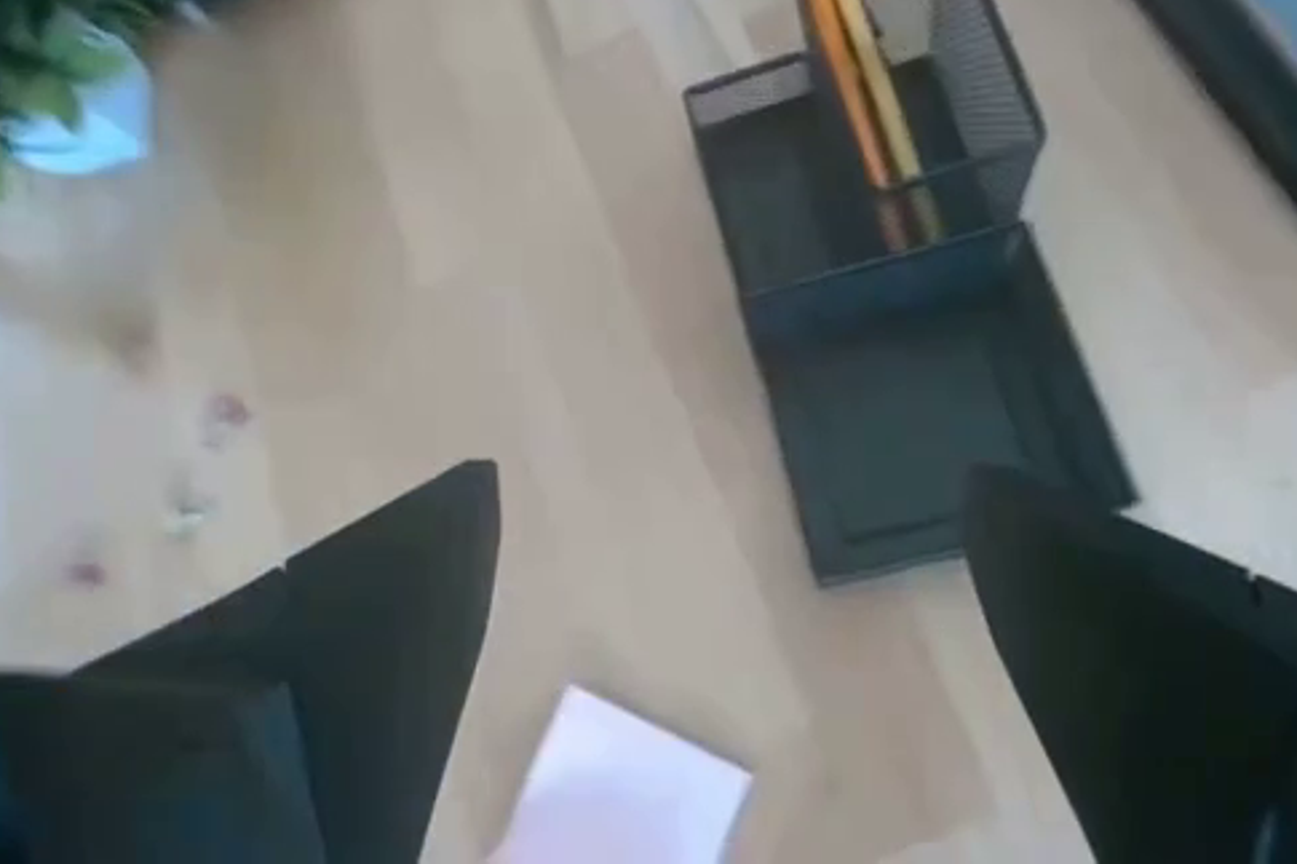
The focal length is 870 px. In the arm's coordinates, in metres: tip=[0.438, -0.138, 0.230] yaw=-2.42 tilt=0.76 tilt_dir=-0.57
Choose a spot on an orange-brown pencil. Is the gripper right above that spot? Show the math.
Orange-brown pencil: pixel (835, 52)
Where the gripper would land: (833, 650)
Gap right in the image ≈ 0.020 m
Gap up in the image ≈ 0.186 m
Image right, in the arm's axes = (cos(yaw), sin(yaw)) = (cos(-2.42), sin(-2.42)) = (-0.751, -0.661)
Image up, in the arm's axes = (-sin(yaw), cos(yaw)) = (0.661, -0.751)
Move = gap right × image right + gap up × image up = 0.020 × (-0.751, -0.661) + 0.186 × (0.661, -0.751) = (0.108, -0.153) m
Target = tip + move = (0.438, -0.138) + (0.108, -0.153) = (0.546, -0.291) m
Distance to move = √(0.108² + (-0.153)²) = 0.187 m
Lined up (within 0.02 m)? 0.187 ≥ 0.02, so no
